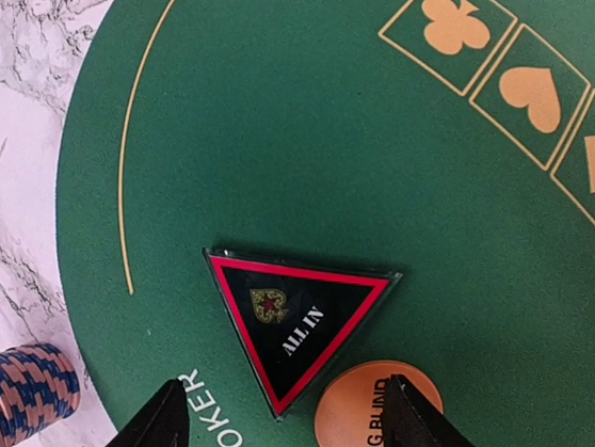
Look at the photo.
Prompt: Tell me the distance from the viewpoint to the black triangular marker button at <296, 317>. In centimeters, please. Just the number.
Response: 12.4

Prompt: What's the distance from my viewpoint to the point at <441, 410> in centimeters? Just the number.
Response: 12.1

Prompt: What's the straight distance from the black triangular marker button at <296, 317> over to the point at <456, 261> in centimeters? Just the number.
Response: 6.1

